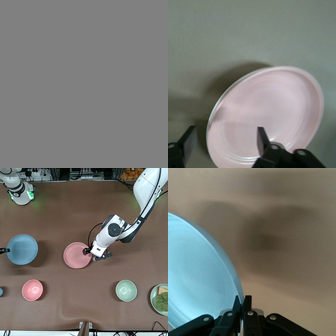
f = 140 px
**Is the separation between the pale pink plate @ [269, 109] and the tool tip below 2 inches? Reply YES or NO.**
NO

